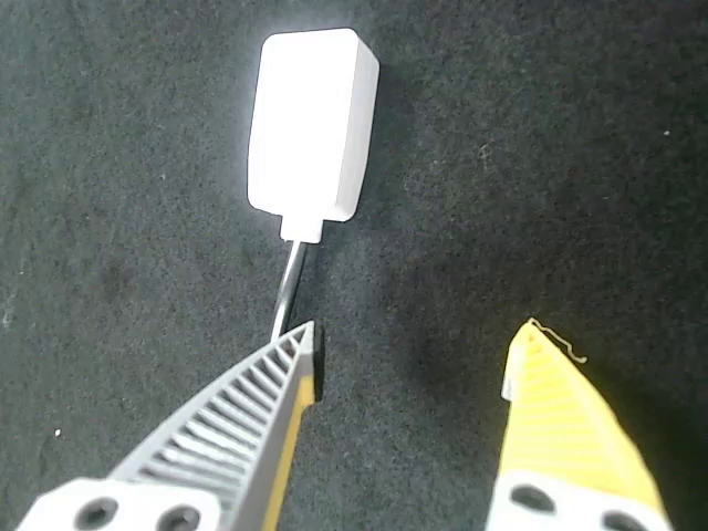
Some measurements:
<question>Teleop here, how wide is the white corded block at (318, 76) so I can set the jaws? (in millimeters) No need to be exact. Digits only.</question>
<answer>33</answer>
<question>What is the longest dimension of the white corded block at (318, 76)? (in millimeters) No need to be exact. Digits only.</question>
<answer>58</answer>
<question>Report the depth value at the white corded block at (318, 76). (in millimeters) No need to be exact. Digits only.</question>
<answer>136</answer>
